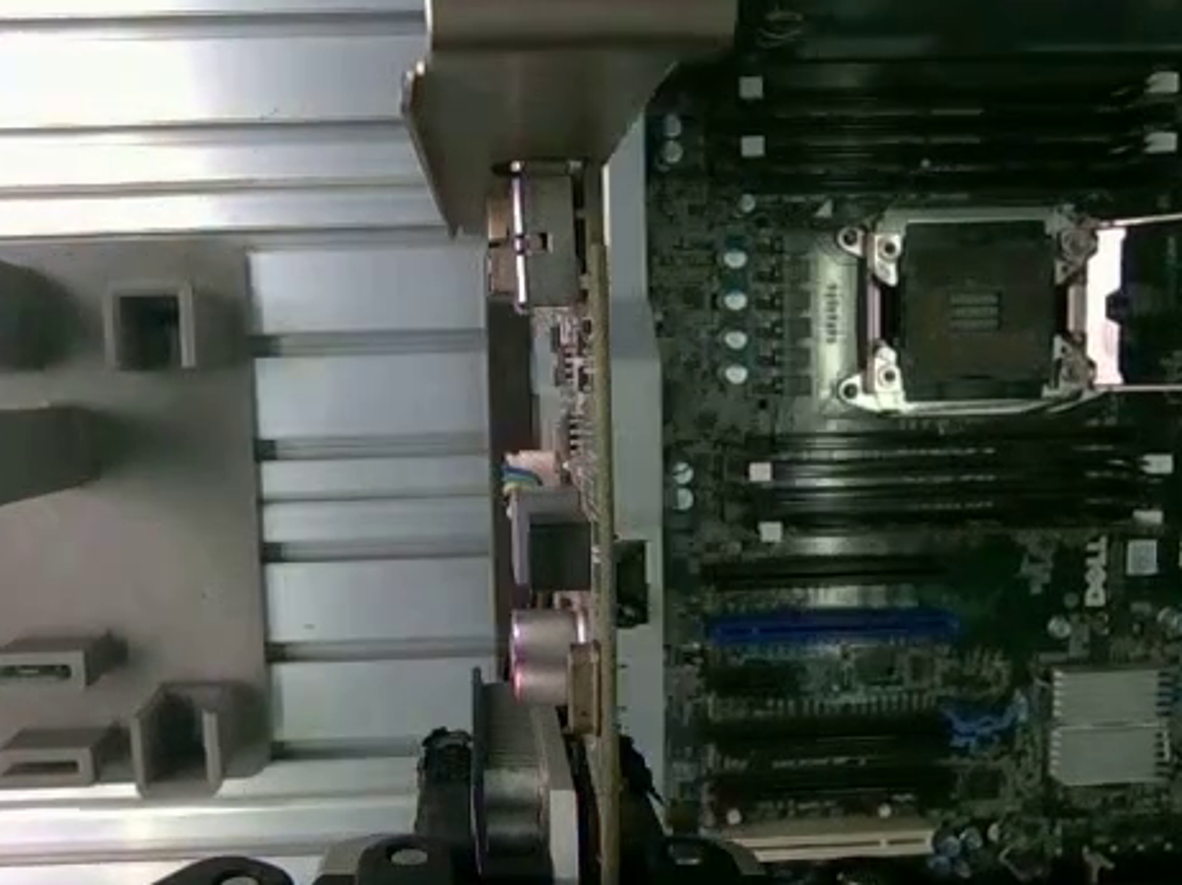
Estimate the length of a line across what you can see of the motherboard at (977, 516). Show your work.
True size: about 30.6 cm
Edge pixels: (977, 62), (977, 873)
Size in pixels = 873 - 62 = 811 px
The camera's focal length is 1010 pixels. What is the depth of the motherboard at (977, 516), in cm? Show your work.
Depth = focal length * true size / size in pixels = 1010 * 30.6 / 811 = 38.1 cm
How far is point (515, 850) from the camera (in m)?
0.115
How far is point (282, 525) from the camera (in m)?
0.391
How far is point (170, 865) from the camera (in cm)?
40.0
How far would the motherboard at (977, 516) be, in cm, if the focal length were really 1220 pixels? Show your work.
Depth = focal length * true size / size in pixels = 1220 * 30.6 / 811 = 46.0 cm
